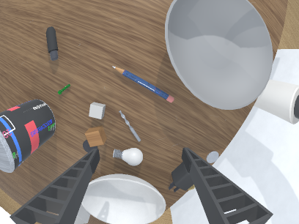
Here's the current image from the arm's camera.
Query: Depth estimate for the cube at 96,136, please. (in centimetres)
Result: 18 cm
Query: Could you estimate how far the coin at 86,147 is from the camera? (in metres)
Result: 0.20 m
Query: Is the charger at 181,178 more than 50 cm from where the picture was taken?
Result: nope
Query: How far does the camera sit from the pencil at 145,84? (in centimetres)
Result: 18 cm
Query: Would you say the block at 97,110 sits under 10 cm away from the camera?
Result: nope
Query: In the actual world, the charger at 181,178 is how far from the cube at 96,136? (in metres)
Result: 0.14 m
